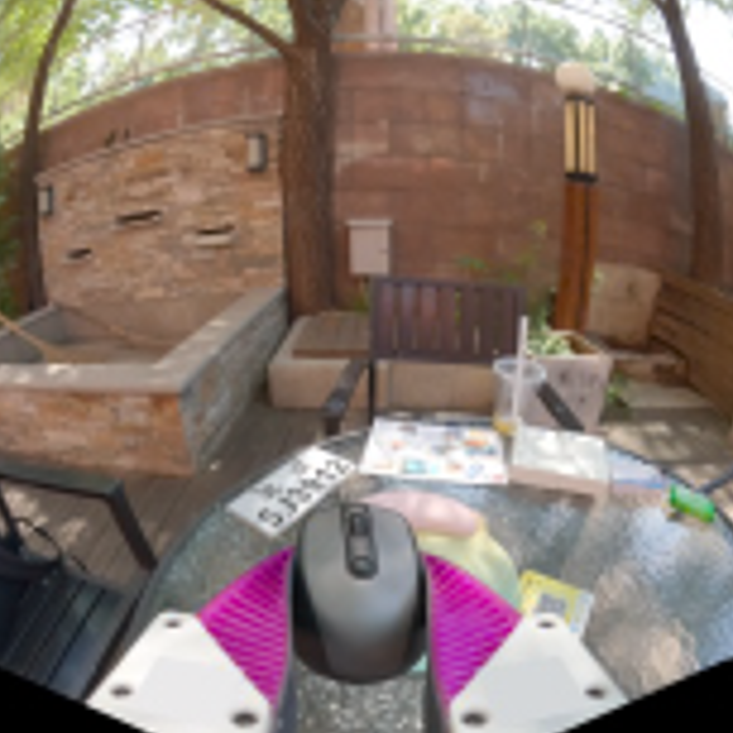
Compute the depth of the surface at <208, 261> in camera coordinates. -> 3.13 m
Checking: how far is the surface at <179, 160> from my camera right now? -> 2.81 m
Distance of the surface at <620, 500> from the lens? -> 0.50 m
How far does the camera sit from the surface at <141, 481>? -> 1.62 m
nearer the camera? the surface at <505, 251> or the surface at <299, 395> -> the surface at <299, 395>
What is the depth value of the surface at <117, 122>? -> 2.84 m
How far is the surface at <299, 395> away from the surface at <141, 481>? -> 0.99 m
